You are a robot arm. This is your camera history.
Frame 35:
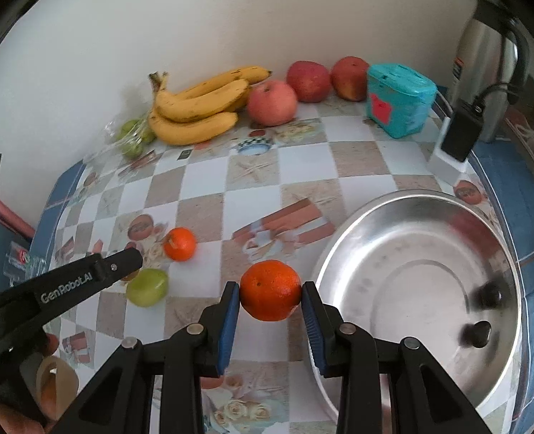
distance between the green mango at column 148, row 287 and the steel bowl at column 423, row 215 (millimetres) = 287
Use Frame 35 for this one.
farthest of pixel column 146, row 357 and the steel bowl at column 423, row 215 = steel bowl at column 423, row 215
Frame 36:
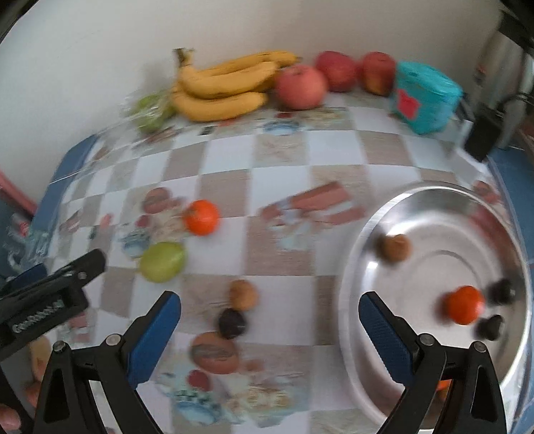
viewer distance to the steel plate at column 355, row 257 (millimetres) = 157
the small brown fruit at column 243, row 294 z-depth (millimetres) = 167
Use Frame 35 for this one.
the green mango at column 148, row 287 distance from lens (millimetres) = 191
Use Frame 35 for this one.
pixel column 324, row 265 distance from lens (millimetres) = 165
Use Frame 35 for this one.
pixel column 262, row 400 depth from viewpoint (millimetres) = 144
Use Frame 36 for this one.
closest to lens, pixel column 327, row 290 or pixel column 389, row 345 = pixel column 389, row 345
